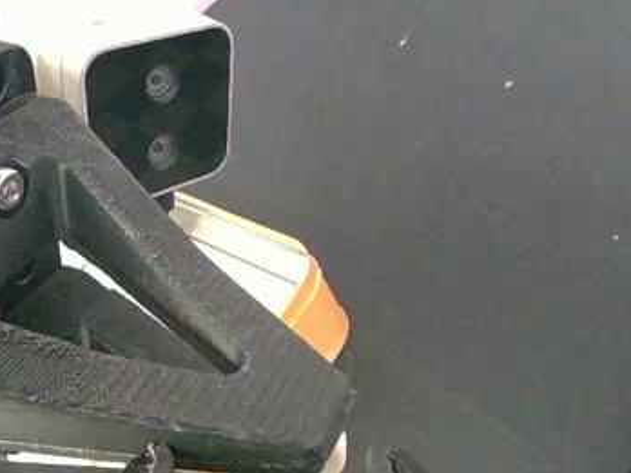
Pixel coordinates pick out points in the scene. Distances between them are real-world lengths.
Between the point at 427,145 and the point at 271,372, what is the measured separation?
1.048ft

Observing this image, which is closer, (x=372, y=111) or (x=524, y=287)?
(x=524, y=287)

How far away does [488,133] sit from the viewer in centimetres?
39.6

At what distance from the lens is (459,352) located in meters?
0.322

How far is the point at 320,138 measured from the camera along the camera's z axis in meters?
0.441

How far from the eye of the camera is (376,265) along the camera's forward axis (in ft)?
1.203

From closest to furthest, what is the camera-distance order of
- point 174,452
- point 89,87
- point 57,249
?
point 174,452 → point 57,249 → point 89,87

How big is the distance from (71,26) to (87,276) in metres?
0.059

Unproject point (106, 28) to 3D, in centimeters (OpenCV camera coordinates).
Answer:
(-4.7, -4.7, 15.6)

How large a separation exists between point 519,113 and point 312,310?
175 millimetres

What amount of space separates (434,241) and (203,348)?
26.8 cm

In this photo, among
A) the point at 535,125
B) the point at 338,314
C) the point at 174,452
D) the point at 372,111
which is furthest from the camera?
the point at 372,111

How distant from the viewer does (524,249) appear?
345mm

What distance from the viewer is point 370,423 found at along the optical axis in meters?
0.315

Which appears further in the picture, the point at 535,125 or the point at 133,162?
the point at 535,125

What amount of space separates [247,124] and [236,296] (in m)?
0.374

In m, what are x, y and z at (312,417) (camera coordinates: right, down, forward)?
(0.000, 0.025, 0.098)

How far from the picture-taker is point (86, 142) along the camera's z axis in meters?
0.125

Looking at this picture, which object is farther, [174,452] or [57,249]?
[57,249]

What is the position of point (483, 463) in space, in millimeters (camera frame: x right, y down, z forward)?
(66, 91, 289)

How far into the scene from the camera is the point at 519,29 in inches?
17.34

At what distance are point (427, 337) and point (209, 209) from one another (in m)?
0.136

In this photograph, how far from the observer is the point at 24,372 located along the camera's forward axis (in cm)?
8.7
